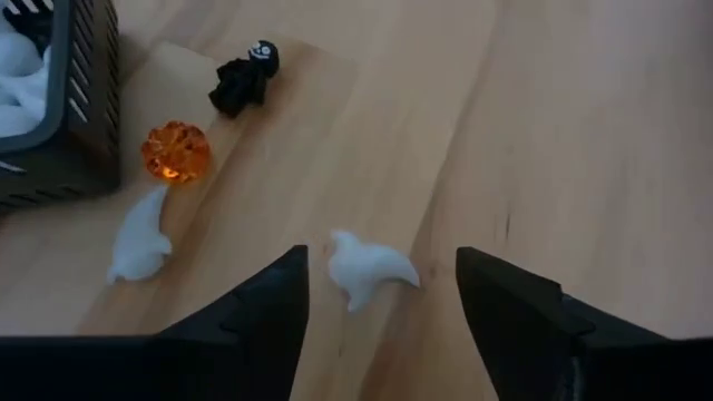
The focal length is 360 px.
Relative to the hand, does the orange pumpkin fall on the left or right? left
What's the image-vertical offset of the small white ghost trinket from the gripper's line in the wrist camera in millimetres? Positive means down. +11
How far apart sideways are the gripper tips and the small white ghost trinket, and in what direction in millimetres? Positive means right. -6
